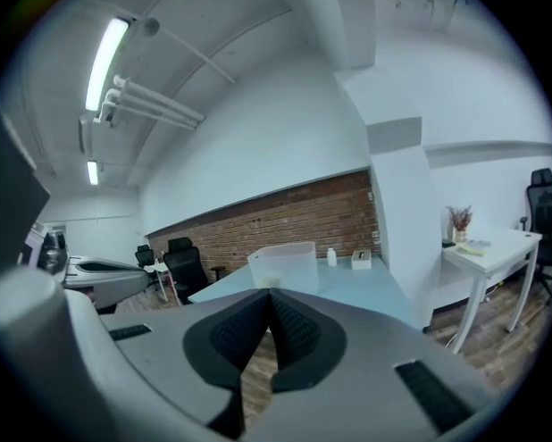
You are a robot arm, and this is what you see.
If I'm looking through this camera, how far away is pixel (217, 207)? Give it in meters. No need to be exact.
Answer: 1.44 meters
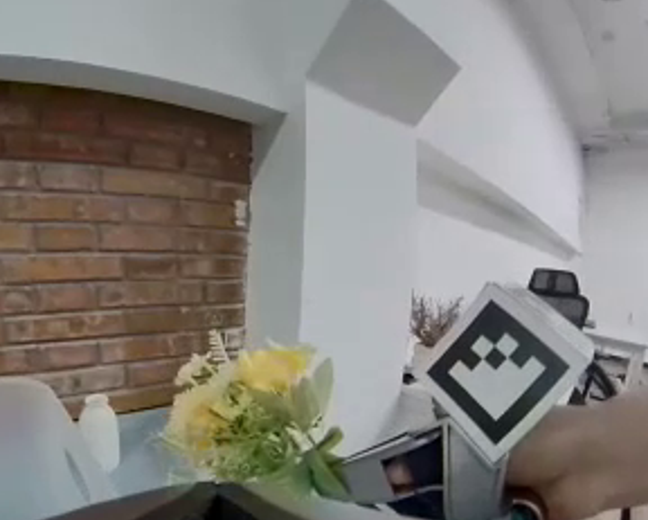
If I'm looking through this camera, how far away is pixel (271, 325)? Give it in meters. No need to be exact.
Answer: 0.73 meters
